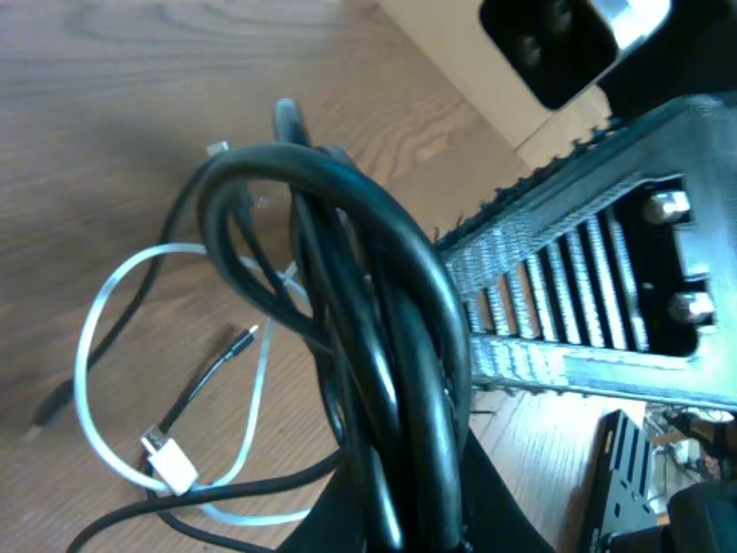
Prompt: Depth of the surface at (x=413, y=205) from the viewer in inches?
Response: approximately 23.5 inches

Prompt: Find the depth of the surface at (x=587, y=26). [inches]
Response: approximately 4.8 inches

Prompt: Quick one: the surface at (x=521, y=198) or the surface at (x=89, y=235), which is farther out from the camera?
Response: the surface at (x=89, y=235)

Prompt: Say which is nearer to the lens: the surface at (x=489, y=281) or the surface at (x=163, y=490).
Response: the surface at (x=489, y=281)

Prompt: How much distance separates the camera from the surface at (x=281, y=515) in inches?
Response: approximately 12.7 inches

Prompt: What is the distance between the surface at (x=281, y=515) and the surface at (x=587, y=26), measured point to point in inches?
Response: approximately 12.4 inches

